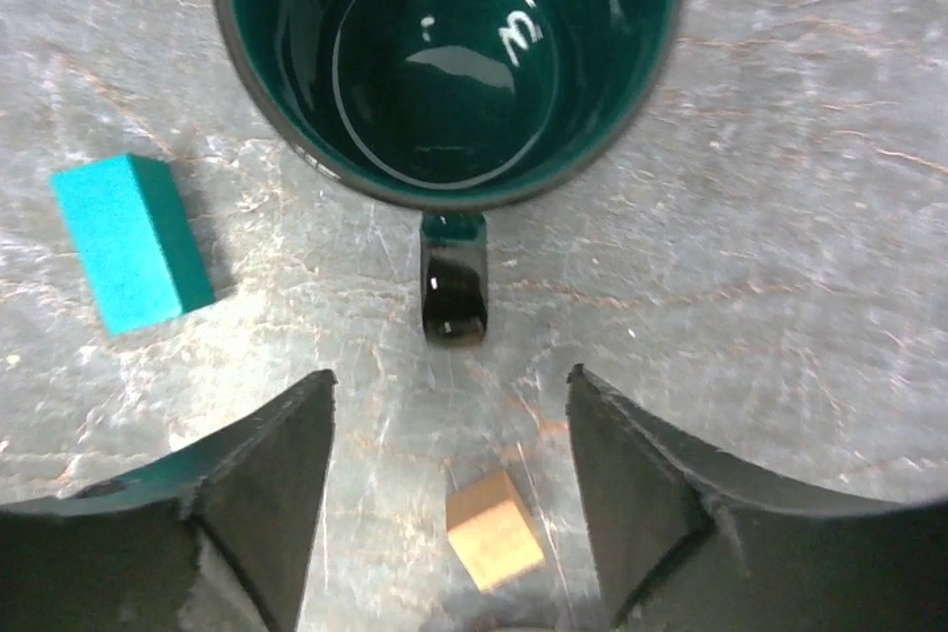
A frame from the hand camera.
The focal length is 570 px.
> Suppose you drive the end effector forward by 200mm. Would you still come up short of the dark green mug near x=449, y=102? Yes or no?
no
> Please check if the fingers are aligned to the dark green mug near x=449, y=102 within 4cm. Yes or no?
yes
